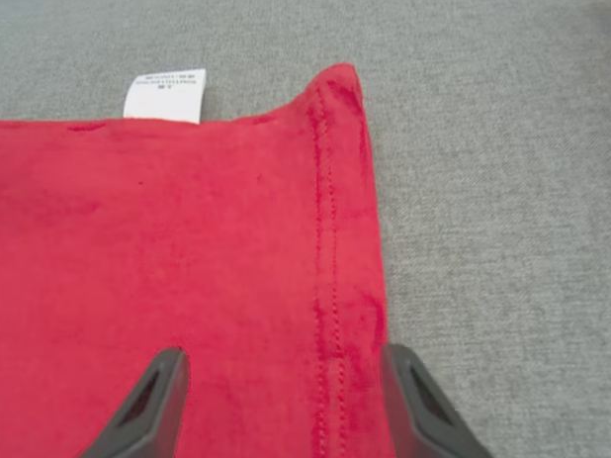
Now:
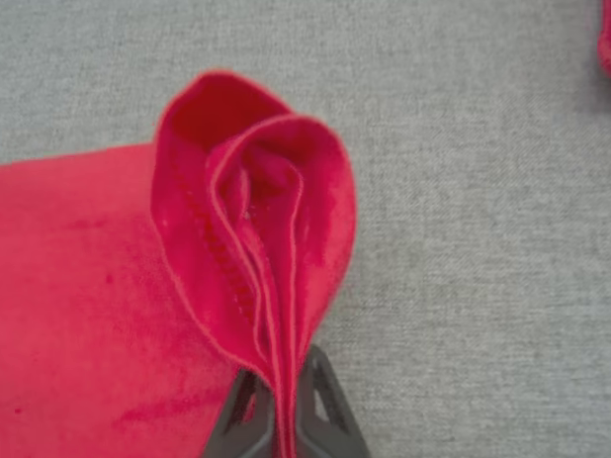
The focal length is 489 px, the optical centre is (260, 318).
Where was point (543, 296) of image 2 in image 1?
out of view
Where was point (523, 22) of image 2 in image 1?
[592, 116]
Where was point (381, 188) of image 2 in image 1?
[464, 302]
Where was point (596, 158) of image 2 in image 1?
out of view
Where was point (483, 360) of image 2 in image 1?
out of view
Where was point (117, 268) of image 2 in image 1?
hidden
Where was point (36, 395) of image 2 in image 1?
out of view
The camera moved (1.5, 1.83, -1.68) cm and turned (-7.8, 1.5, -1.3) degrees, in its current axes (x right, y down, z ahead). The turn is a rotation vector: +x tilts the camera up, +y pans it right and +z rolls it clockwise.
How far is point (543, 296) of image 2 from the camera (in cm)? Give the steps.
In image 1: out of view, so can't triangulate
Estimated depth ≈ 12.9 cm
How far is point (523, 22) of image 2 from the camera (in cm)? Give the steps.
In image 1: (592, 116)
Lens distortion: too large to triangulate
Estimated depth ≈ 16.6 cm
